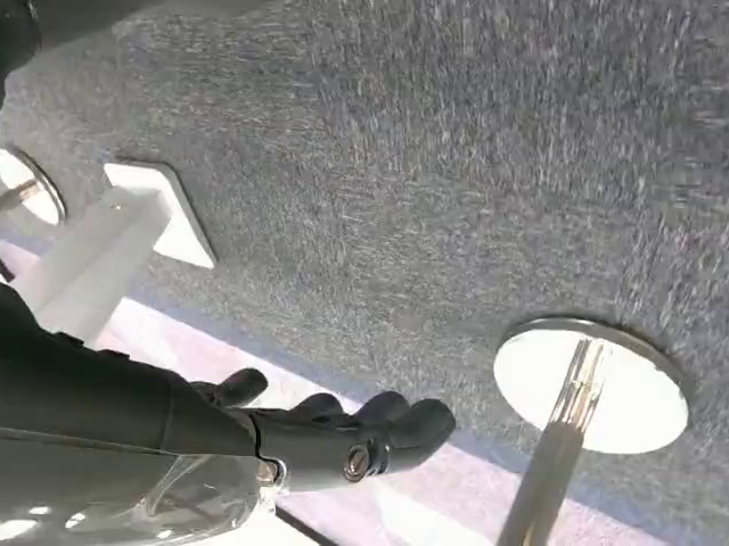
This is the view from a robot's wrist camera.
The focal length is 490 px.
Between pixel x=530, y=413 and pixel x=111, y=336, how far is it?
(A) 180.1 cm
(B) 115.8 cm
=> (A) 180.1 cm
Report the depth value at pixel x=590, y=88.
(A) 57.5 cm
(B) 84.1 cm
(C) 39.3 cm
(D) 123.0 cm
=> (A) 57.5 cm
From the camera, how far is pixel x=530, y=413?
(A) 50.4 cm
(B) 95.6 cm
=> (B) 95.6 cm
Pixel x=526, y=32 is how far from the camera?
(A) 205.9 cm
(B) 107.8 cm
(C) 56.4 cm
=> (C) 56.4 cm
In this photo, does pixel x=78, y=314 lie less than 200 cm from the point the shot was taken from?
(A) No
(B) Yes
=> (B) Yes
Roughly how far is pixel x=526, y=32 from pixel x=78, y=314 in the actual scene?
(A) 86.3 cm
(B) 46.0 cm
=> (A) 86.3 cm
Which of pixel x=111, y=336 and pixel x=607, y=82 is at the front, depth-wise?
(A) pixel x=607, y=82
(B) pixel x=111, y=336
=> (A) pixel x=607, y=82
